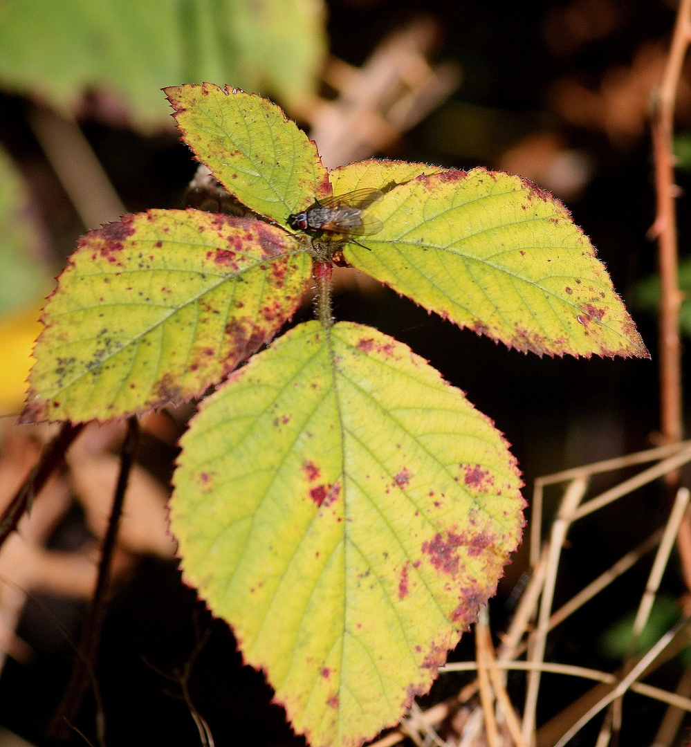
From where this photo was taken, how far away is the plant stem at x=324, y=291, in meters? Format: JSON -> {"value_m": 0.098}
